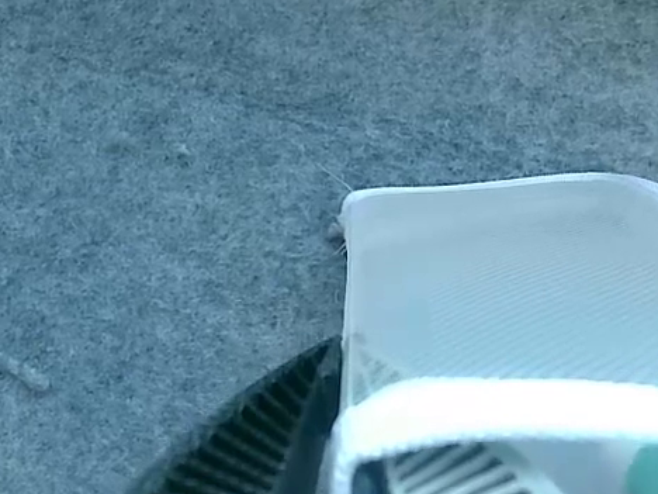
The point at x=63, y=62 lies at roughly 29 centimeters from the camera.
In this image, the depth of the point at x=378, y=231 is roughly 27 centimeters.
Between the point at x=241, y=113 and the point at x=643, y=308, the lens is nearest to the point at x=643, y=308.
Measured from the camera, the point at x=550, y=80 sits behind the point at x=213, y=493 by 19 centimeters.
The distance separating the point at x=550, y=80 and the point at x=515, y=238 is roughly 8 centimeters.
